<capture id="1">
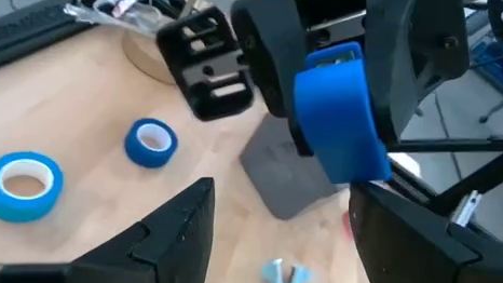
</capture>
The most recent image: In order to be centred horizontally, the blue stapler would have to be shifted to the left.
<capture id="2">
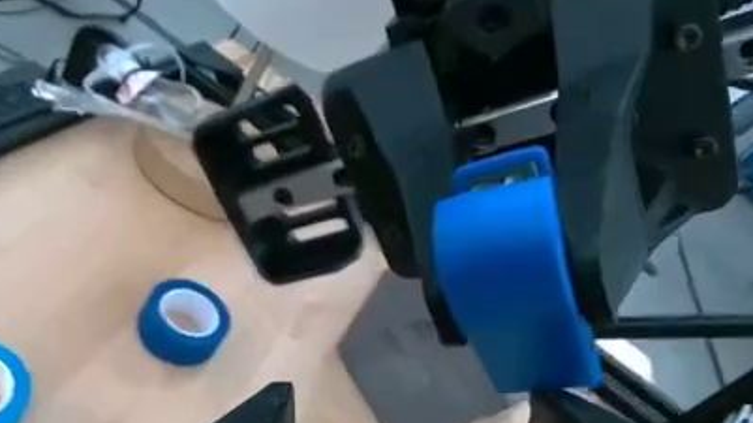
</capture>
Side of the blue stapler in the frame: right.
